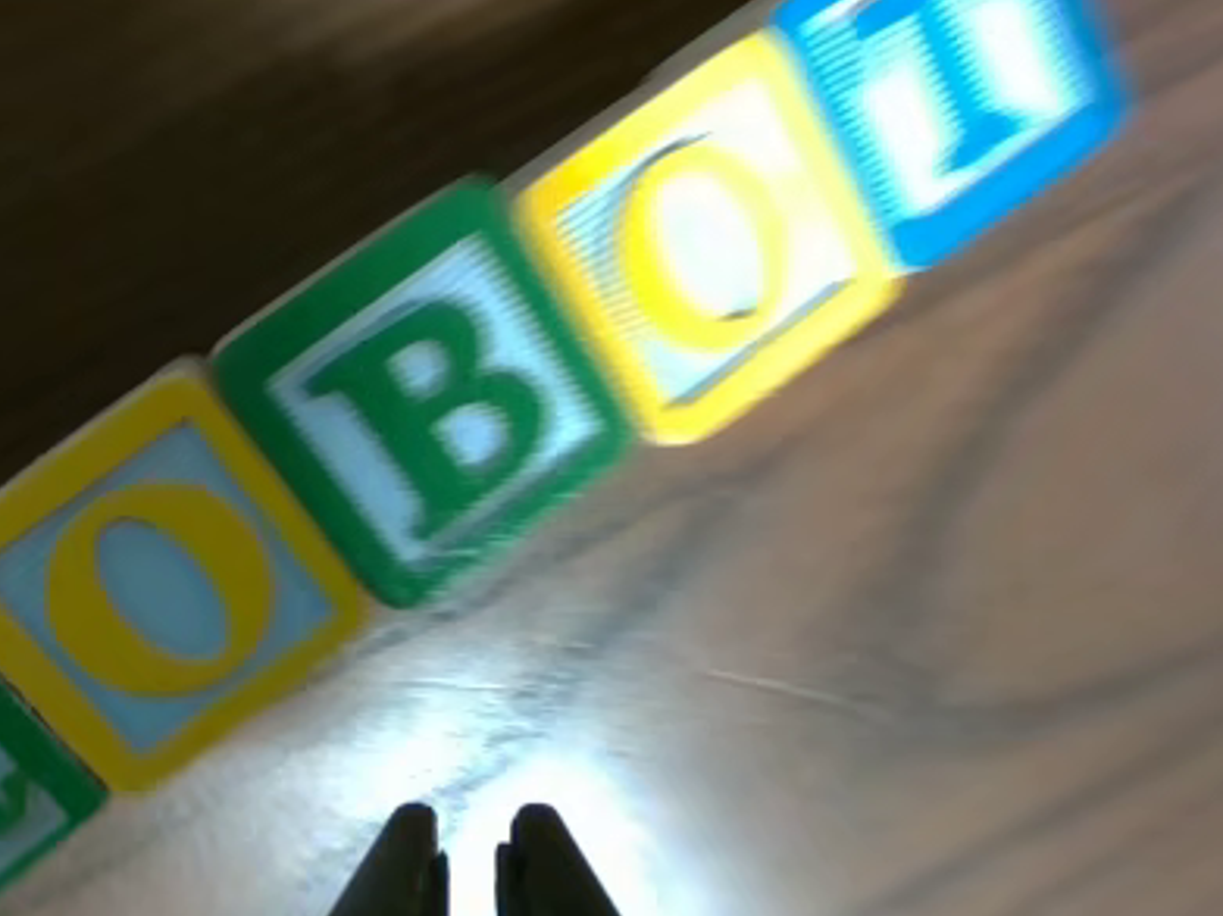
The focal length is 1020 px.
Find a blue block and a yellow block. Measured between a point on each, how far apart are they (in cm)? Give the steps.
Blue block: at (946, 32), depth ≈ 9.8 cm
Yellow block: at (695, 223), depth ≈ 9.6 cm
Offset in the image plane ≈ 3.2 cm
Depth offset = 9.8 − 9.6 = 0.2 cm
Distance = √(offset in the image plane² + depth offset²) = √(3.2² + 0.2²) = 3.2 cm
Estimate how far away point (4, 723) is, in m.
0.09
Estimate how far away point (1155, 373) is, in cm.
14.9
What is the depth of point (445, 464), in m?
0.10
